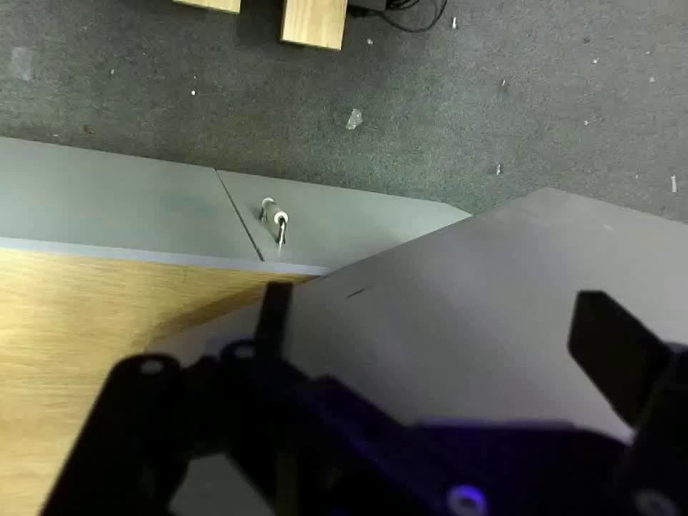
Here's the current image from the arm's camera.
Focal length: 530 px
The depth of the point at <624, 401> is thirteen centimetres.
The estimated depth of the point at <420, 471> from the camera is eight centimetres.
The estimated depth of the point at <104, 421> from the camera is ten centimetres.
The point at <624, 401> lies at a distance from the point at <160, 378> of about eleven centimetres.
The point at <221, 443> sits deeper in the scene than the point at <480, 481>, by four centimetres.
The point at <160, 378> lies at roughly eleven centimetres from the camera.
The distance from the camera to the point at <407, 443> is eight centimetres.
